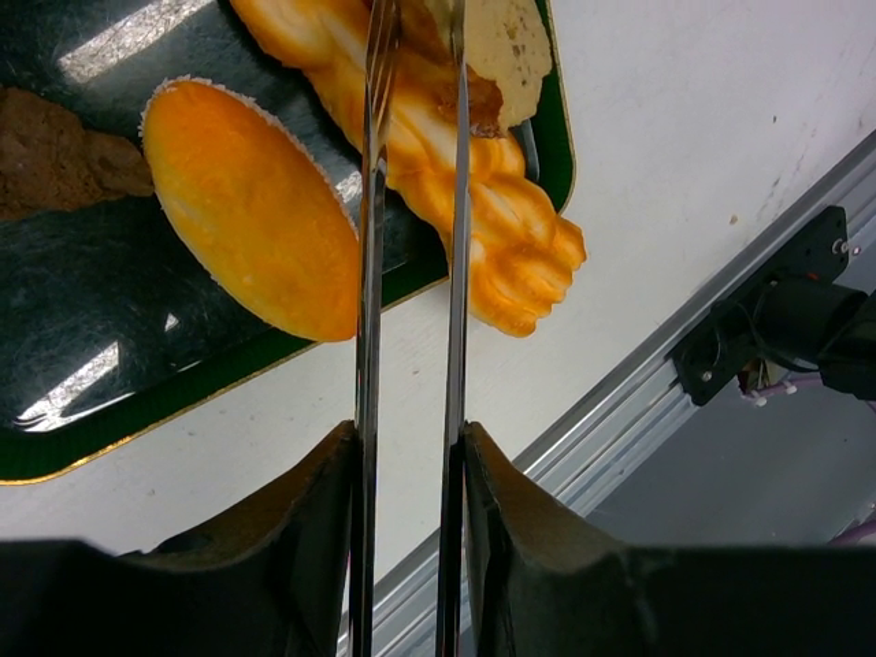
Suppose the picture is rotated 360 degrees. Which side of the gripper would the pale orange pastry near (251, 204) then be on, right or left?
left

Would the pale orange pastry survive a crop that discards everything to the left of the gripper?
no

